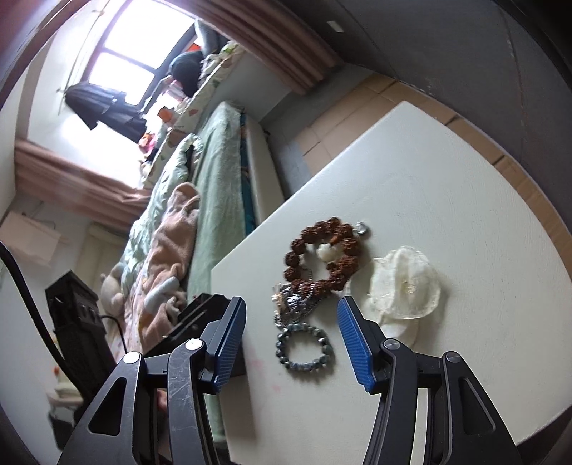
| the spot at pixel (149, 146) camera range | 196.7 cm |
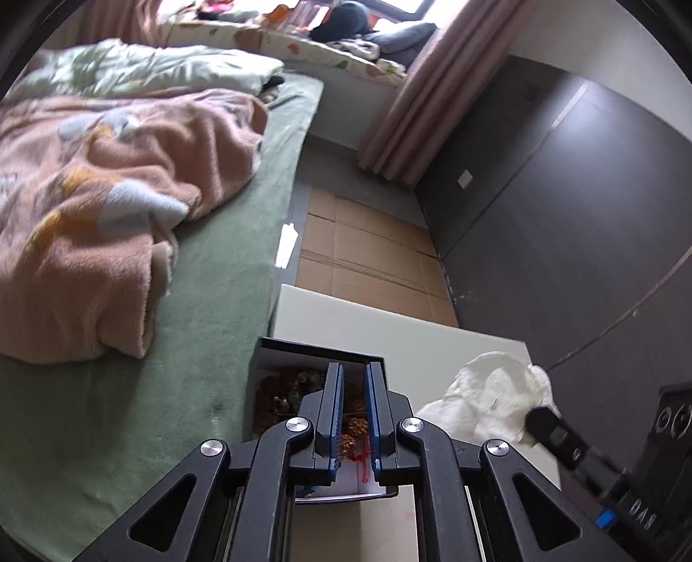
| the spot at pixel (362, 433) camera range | 19.1 cm |
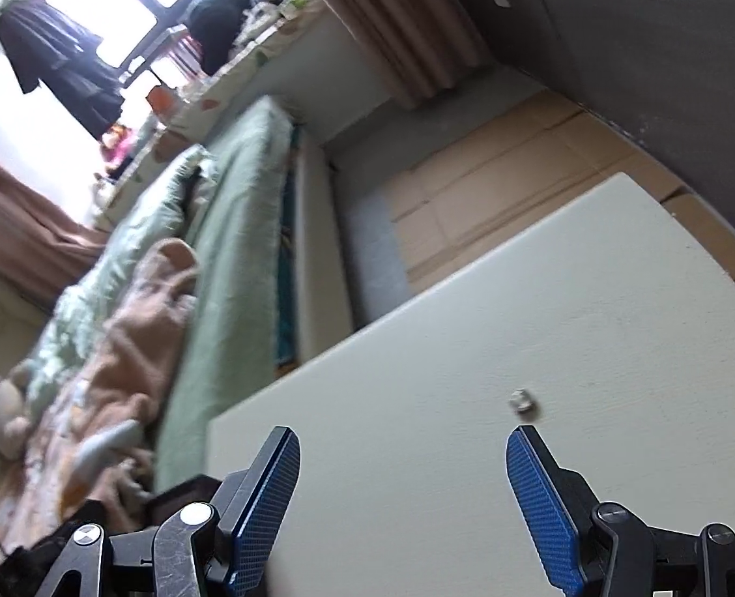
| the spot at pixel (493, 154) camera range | 108.2 cm |
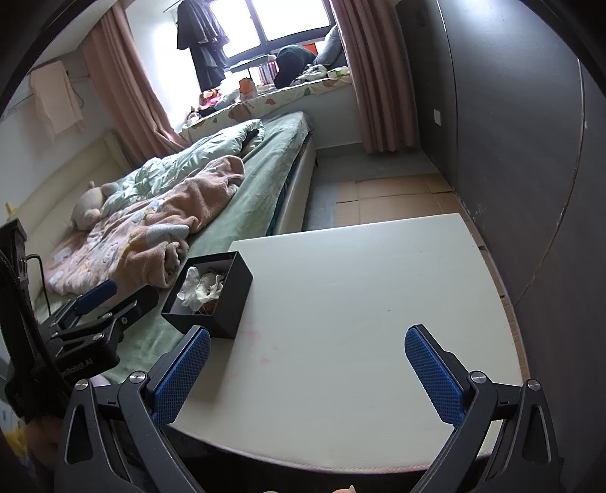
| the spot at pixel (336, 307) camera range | 29.3 cm |
